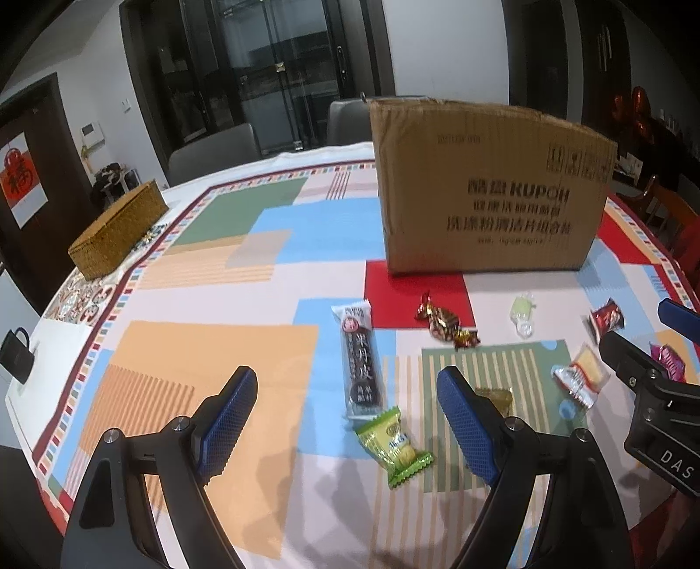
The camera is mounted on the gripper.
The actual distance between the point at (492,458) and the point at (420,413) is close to 0.112 meters.
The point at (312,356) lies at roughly 0.211 meters from the camera.
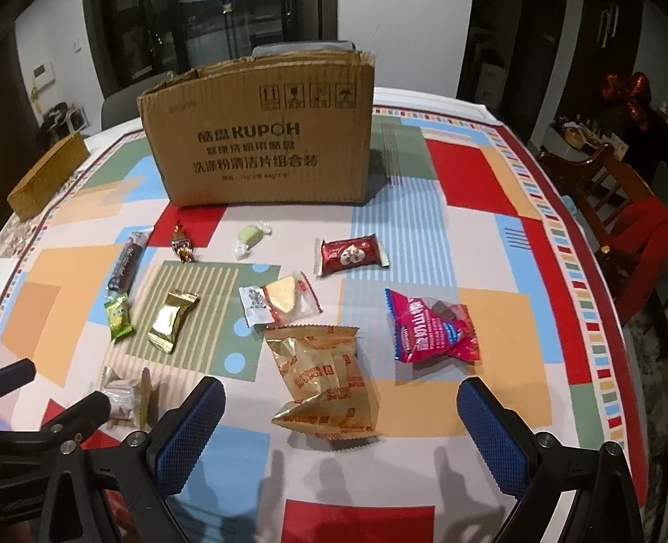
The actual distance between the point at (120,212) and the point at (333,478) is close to 0.429 meters.
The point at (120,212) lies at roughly 0.329 meters from the camera.
